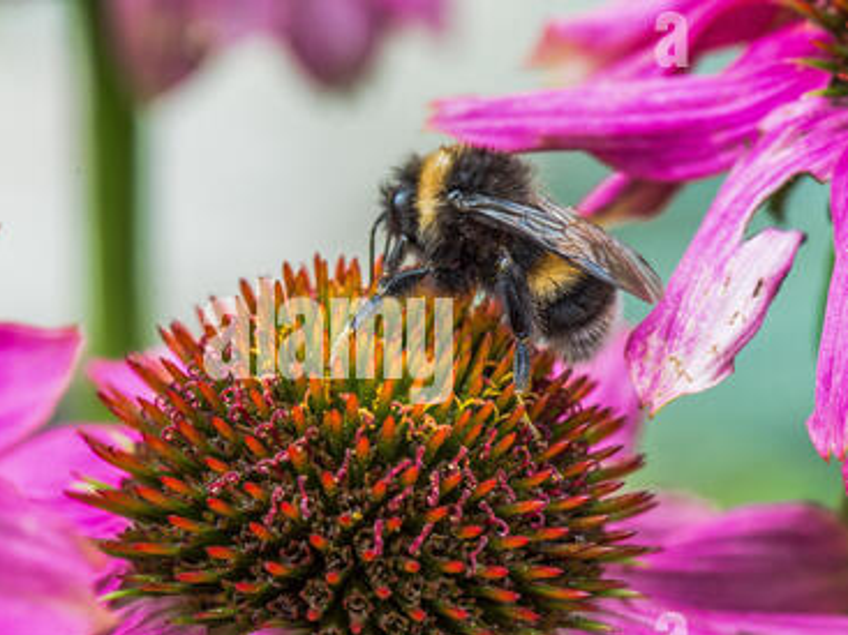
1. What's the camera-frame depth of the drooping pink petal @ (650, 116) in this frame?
13.7 cm.
